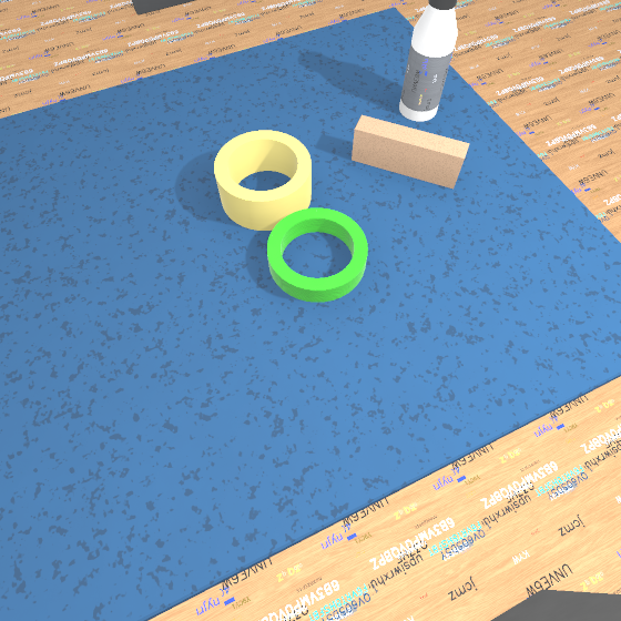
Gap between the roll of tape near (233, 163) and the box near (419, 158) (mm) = 63
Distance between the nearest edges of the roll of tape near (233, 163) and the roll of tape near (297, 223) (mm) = 5
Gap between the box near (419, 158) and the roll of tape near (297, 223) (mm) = 100
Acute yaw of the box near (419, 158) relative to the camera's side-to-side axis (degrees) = 22
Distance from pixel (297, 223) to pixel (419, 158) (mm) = 162
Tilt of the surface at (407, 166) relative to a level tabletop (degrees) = 90
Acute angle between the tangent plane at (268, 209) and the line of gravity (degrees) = 0
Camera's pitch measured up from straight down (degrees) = 29
